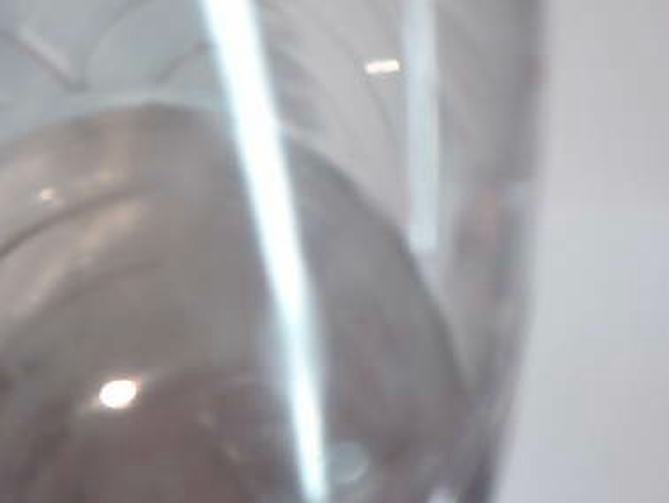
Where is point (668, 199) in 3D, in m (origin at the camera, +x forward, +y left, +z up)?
(0.443, -0.177, 0.028)

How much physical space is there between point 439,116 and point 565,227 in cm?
9.8

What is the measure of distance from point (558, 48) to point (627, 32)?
2.20 inches

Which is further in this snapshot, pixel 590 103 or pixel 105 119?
pixel 590 103

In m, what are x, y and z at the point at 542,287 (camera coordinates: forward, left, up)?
(0.374, -0.094, -0.016)

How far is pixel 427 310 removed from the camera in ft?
1.07

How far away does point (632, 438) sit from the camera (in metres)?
0.47

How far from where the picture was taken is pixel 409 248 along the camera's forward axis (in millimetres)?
314

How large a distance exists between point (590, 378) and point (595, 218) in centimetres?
8.6

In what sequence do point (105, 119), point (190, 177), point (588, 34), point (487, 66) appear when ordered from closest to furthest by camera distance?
point (105, 119), point (190, 177), point (487, 66), point (588, 34)

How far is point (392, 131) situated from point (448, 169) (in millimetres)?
36

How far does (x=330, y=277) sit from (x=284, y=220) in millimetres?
27

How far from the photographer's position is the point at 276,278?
0.27 metres

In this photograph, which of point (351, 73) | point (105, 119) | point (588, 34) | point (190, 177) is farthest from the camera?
point (588, 34)

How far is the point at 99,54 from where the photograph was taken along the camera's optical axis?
0.718 ft

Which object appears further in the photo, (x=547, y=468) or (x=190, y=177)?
(x=547, y=468)

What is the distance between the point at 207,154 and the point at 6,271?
7.3 cm

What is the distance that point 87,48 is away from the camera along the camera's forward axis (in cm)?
21.6

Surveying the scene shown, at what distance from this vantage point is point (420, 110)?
12.14 inches

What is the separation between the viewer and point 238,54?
9.93 inches

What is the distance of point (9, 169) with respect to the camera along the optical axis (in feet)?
0.68

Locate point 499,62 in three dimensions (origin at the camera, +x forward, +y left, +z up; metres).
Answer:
(0.329, -0.066, 0.076)

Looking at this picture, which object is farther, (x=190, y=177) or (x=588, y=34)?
(x=588, y=34)
